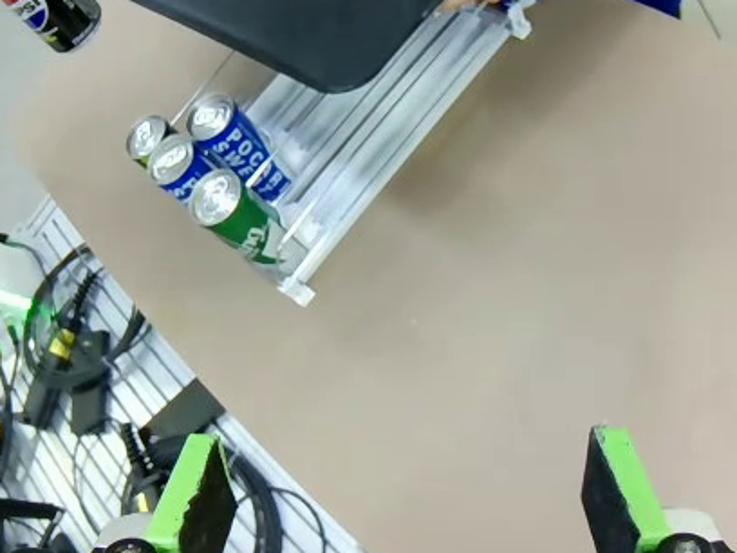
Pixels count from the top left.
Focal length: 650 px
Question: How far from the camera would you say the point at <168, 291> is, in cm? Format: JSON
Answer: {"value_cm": 71.2}

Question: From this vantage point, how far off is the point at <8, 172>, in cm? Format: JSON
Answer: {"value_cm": 239.9}

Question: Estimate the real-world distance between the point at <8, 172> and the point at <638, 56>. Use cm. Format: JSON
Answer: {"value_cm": 252.5}

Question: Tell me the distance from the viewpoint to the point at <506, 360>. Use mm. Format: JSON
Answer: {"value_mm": 550}

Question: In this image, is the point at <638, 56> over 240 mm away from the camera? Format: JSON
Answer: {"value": true}

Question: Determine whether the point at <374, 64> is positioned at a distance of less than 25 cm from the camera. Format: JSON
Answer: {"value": false}

